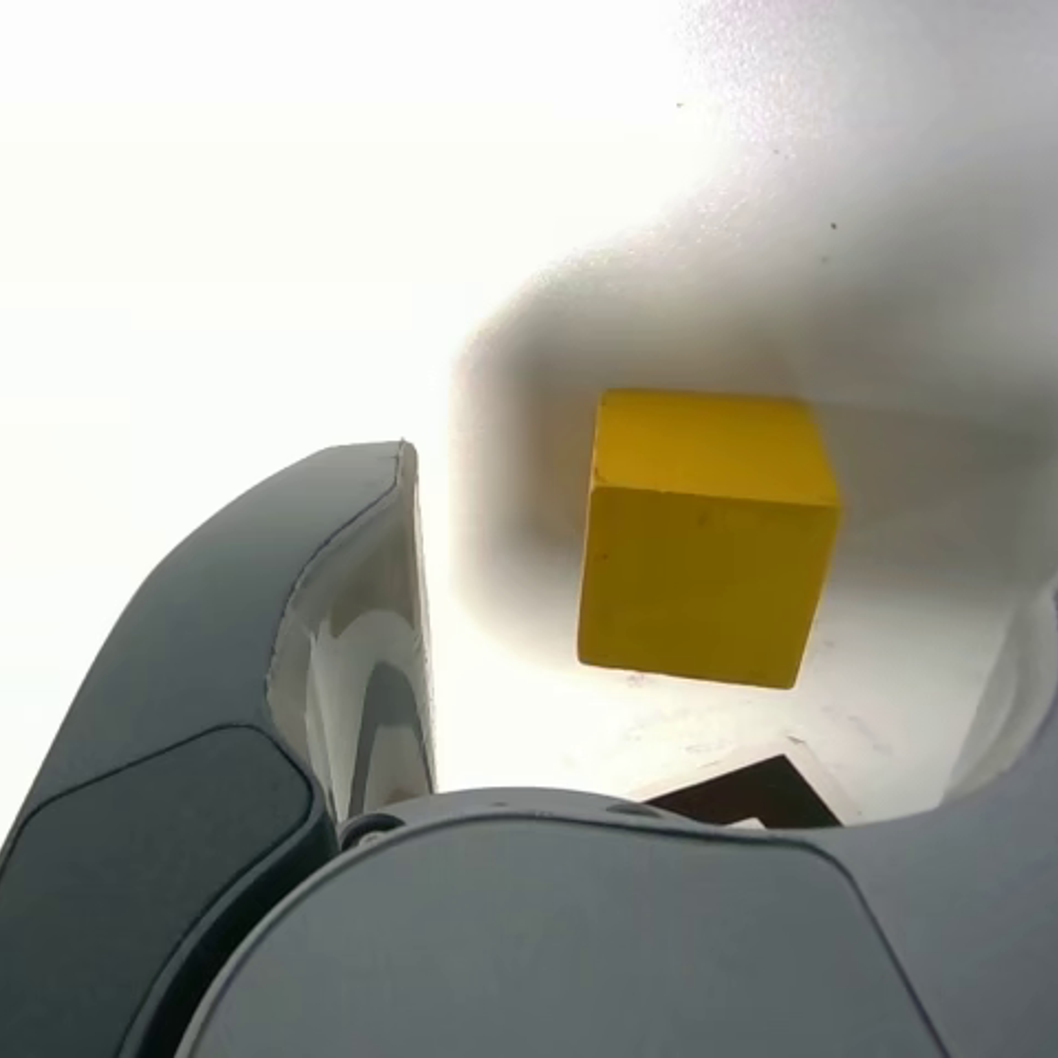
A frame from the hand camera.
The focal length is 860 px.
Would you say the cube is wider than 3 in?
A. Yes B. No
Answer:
B
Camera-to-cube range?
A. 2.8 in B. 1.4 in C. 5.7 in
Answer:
C
